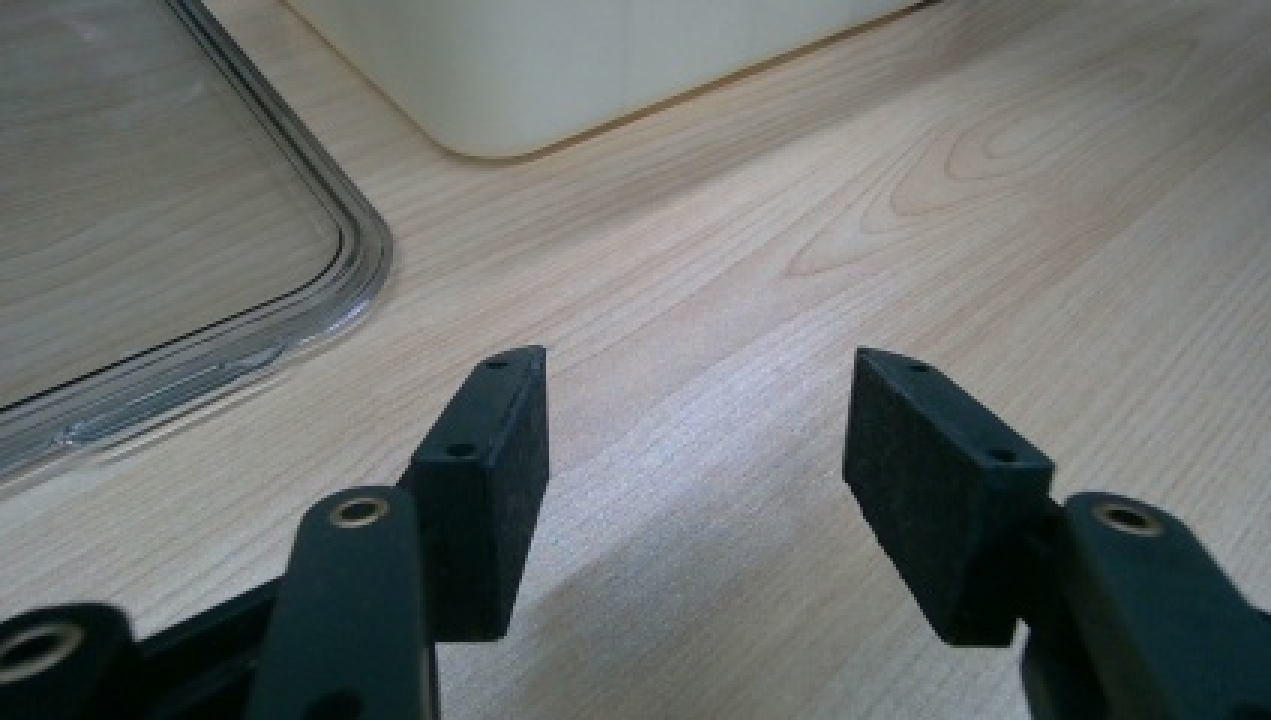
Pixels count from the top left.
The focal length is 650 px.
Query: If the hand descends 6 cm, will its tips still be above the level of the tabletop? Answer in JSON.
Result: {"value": false}
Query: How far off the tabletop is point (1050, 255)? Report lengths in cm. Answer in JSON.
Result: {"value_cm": 0.0}
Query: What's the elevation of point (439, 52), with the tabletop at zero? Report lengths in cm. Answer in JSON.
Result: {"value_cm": 3.4}
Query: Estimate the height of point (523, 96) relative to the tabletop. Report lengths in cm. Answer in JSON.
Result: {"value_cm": 2.2}
